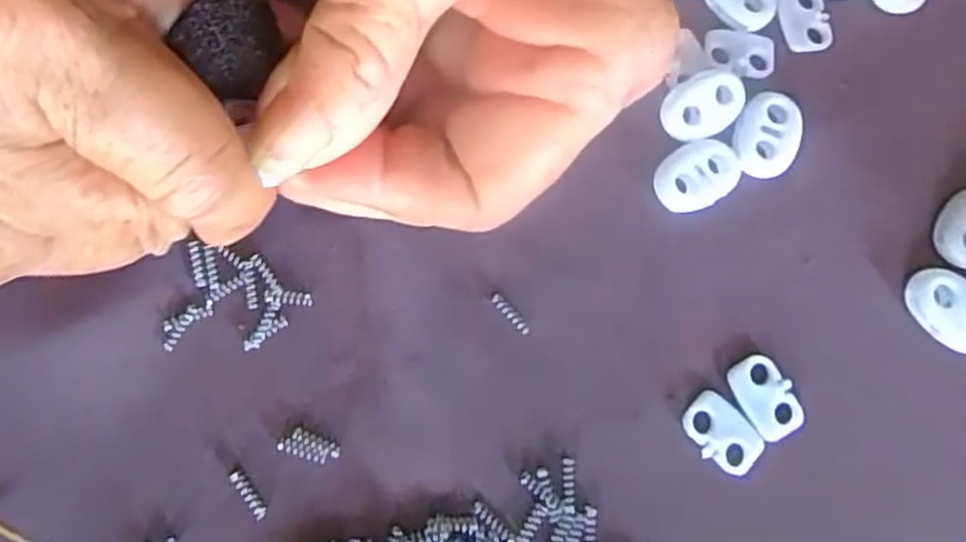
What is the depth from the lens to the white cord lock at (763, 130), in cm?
18.5
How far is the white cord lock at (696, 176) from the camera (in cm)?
18.3
